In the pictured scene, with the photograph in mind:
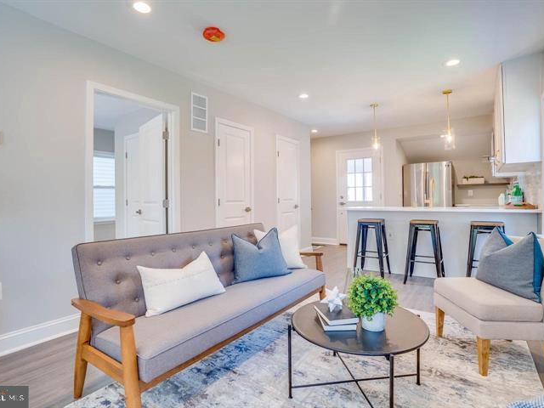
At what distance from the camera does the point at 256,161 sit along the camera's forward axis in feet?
15.2

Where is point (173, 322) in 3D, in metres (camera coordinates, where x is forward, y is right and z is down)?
(1.60, -0.52, 0.63)

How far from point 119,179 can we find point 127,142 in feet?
1.95

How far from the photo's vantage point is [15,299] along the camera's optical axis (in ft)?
7.28

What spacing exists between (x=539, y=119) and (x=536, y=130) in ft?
0.36

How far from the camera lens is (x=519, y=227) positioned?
11.5ft

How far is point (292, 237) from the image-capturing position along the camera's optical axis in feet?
9.44

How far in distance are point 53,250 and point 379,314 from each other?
2496mm

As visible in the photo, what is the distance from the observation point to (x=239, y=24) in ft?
8.24

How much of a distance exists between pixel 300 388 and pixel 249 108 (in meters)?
3.79

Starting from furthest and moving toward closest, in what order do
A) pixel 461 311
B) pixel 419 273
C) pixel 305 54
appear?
pixel 419 273 > pixel 305 54 > pixel 461 311

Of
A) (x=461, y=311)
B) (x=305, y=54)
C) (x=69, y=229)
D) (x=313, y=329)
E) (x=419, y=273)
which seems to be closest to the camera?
(x=313, y=329)

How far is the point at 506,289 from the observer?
2.00m

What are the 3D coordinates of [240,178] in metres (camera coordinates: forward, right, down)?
(4.33, -0.46, -0.37)

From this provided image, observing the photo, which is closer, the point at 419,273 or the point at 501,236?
the point at 501,236

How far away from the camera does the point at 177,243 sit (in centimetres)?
220

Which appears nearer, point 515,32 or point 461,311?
point 461,311

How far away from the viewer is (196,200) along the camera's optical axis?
3651 mm

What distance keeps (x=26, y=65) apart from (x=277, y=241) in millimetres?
2422

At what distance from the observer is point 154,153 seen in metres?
3.56

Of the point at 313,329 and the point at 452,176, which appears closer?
the point at 313,329

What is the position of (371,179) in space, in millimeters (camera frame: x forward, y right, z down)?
(6560, 2159, -523)

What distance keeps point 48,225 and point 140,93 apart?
154 centimetres
